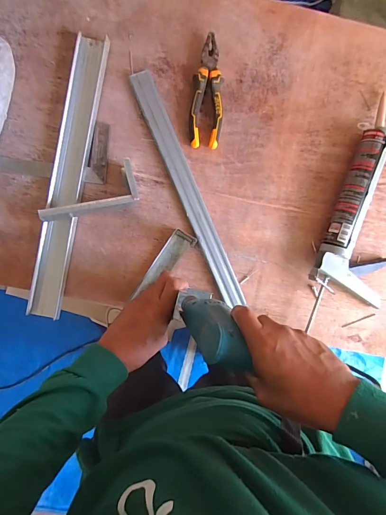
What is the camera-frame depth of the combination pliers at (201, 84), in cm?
58.2
